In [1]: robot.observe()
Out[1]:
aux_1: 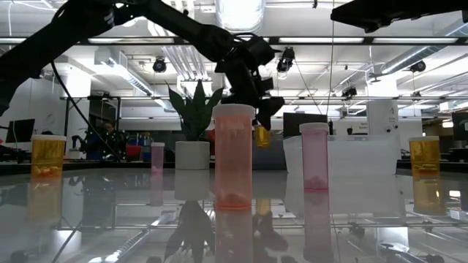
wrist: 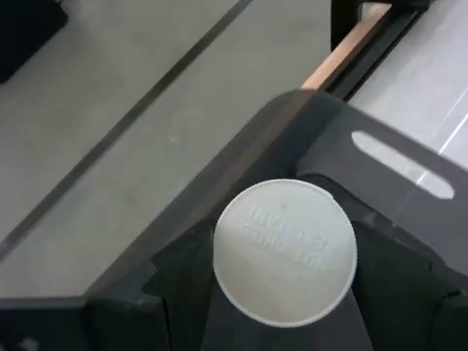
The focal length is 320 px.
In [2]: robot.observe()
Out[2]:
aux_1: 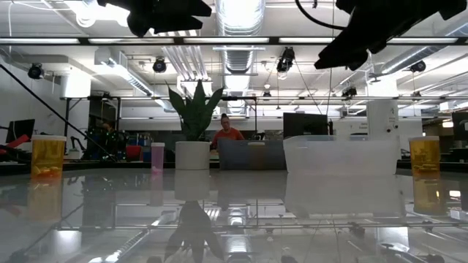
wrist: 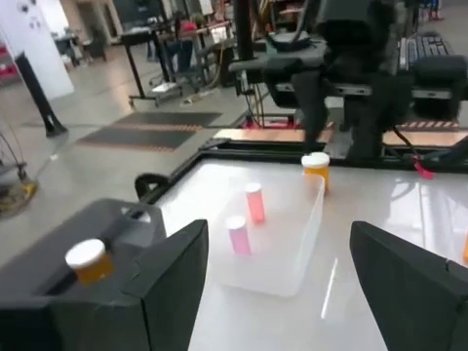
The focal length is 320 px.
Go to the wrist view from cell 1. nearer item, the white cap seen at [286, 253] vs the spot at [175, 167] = white cap seen at [286, 253]
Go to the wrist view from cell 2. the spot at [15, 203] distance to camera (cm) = 261.2
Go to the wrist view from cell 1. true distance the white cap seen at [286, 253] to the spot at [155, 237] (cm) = 8.8
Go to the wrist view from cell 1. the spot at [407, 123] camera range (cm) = 22.4
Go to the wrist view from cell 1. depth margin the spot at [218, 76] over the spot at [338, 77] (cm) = 124.4
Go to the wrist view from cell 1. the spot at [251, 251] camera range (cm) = 9.5
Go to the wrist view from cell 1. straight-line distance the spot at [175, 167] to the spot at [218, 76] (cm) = 48.2
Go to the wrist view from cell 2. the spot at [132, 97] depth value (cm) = 472.3
